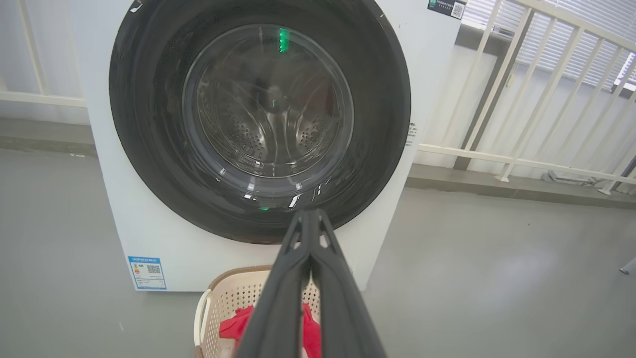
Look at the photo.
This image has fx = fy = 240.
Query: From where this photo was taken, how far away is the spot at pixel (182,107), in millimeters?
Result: 404mm
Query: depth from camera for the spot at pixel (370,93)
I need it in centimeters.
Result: 40.3cm
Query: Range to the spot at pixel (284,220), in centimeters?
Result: 49.8cm
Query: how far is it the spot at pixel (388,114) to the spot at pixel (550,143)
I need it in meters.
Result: 2.083m
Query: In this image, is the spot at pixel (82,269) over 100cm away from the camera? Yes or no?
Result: no
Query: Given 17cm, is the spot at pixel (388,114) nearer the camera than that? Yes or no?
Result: no
